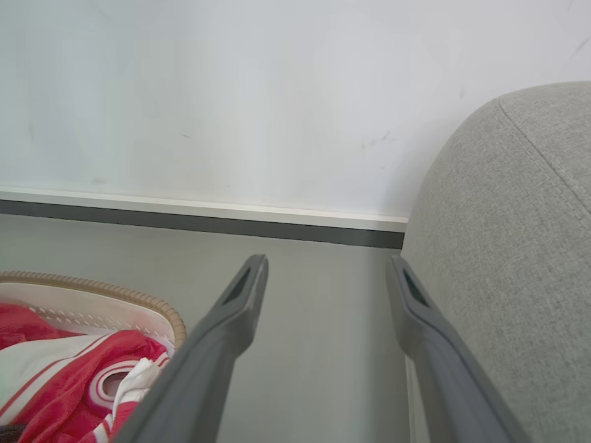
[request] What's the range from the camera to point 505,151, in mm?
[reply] 180mm
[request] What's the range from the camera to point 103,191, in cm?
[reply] 59.3cm
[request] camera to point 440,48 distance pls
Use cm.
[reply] 34.0cm
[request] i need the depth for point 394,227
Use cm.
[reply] 50.0cm
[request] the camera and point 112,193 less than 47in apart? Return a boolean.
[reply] true
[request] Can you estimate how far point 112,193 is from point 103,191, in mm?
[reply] 16mm
